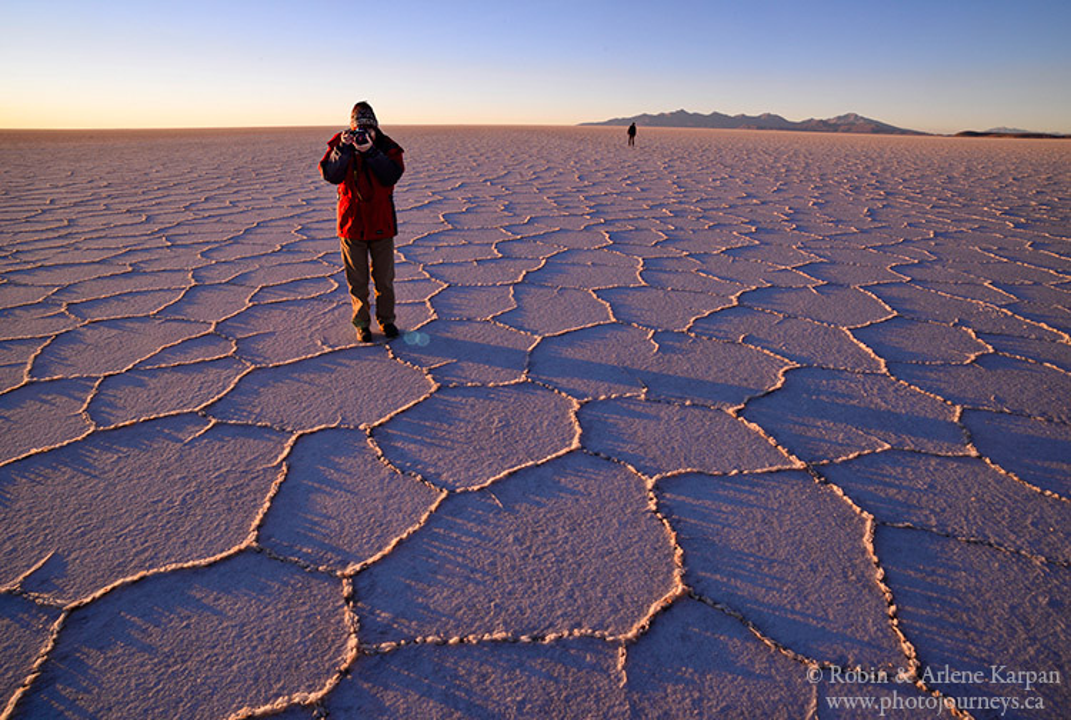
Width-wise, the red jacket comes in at 52 centimetres.
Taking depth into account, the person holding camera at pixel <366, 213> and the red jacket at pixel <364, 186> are 19 centimetres apart.
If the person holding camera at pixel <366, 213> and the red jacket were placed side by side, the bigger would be the person holding camera.
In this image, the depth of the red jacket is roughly 488 centimetres.
